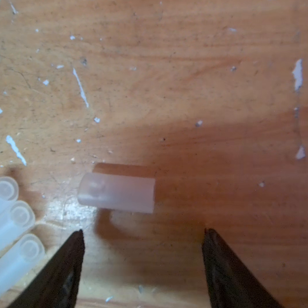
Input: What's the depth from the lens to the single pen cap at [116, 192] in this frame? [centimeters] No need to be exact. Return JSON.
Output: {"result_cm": 10}
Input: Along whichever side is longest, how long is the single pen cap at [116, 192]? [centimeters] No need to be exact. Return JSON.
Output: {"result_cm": 4}
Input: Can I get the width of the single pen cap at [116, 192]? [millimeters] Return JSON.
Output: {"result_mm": 16}
